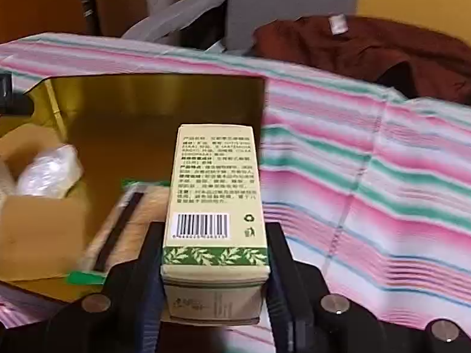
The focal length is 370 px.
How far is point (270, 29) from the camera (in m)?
0.916
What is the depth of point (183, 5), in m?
0.908
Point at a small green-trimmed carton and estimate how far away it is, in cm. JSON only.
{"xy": [213, 256], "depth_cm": 10.0}
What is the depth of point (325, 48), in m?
0.850
